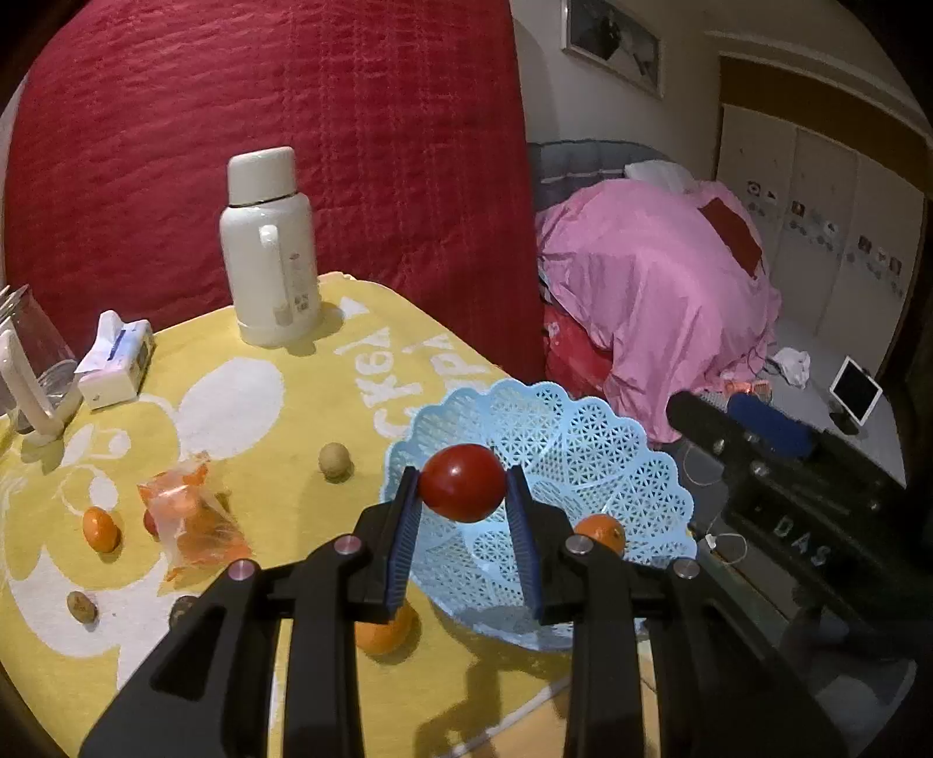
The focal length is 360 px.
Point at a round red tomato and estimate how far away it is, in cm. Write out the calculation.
Position in the image: (461, 485)
Edge pixels: (419, 483), (505, 483)
Apparent span = 505 - 419 = 86 px
Actual span ≈ 2.8 cm
Depth = focal length · actual span / apparent span = 360 · 2.8 / 86 = 11.7 cm
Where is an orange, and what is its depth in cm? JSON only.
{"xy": [600, 527], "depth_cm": 21.3}
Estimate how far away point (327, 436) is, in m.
0.307
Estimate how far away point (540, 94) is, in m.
1.314
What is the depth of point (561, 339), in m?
1.287
